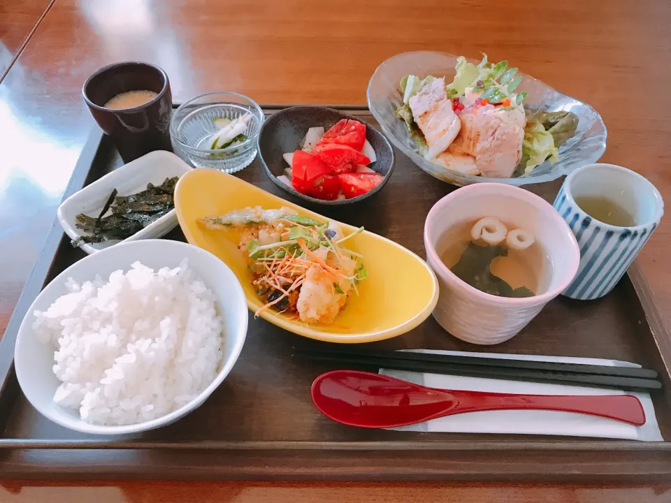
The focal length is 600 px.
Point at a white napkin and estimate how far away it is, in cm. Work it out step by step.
Pixel: (530, 416)
Endpoints: (379, 372), (656, 418)
Span in the image = √((656 - 379)² + (418 - 372)²) = 281 px
True span ≈ 15.6 cm
Distance = focal length × true span / span in the image = 600 × 15.6 / 281 = 33.3 cm
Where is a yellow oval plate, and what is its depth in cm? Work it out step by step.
Pixel: (382, 260)
Endpoints: (175, 195), (426, 317)
Span in the image = √((426 - 175)² + (317 - 195)²) = 279 px
True span ≈ 17.6 cm
Distance = focal length × true span / span in the image = 600 × 17.6 / 279 = 37.8 cm
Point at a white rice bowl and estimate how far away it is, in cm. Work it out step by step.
Pixel: (132, 338)
Endpoints: (21, 386), (241, 288)
Span in the image = √((241 - 21)² + (386 - 288)²) = 241 px
True span ≈ 13.0 cm
Distance = focal length × true span / span in the image = 600 × 13.0 / 241 = 32.4 cm
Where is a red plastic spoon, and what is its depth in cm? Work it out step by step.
Pixel: (433, 404)
Endpoints: (313, 395), (643, 412)
Span in the image = √((643 - 313)² + (412 - 395)²) = 330 px
True span ≈ 18.2 cm
Distance = focal length × true span / span in the image = 600 × 18.2 / 330 = 33.1 cm
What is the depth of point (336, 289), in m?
0.360
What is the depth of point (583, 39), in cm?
63.6
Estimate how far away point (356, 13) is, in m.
0.657
